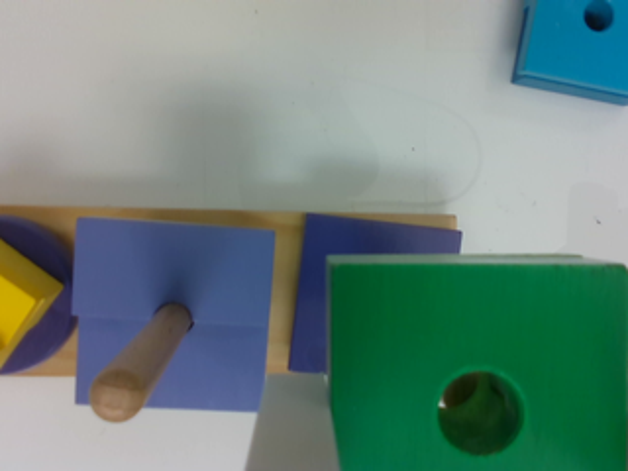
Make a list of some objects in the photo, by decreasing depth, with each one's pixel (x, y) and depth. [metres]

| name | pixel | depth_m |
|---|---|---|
| blue block with hole | [579, 48] | 0.314 |
| wooden peg board | [287, 228] | 0.313 |
| purple square block | [324, 236] | 0.299 |
| purple round disc | [40, 344] | 0.287 |
| yellow block | [26, 291] | 0.256 |
| purple square block | [124, 271] | 0.237 |

